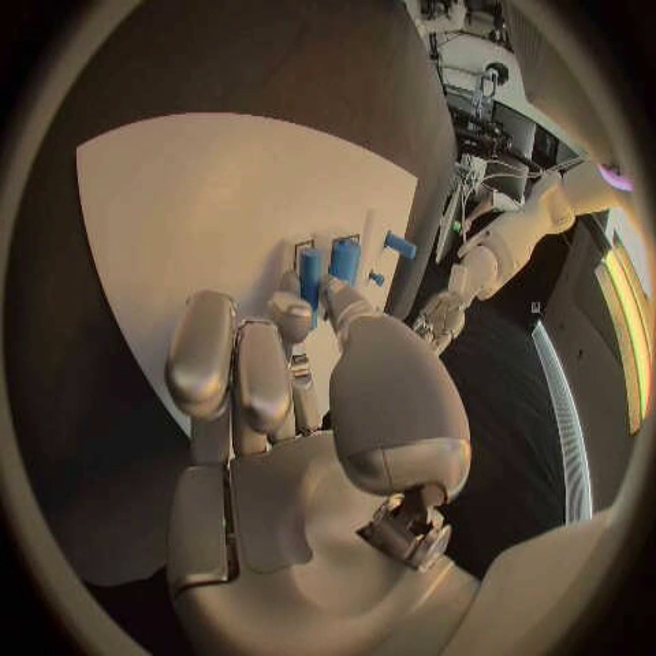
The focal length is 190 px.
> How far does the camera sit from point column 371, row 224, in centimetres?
21.0 cm
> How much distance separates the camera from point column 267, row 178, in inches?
3.8 in
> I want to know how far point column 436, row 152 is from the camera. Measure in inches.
11.9 in
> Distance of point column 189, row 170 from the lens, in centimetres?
6.3 cm
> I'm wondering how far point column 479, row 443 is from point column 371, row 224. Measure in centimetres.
113.8 cm
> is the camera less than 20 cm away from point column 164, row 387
yes
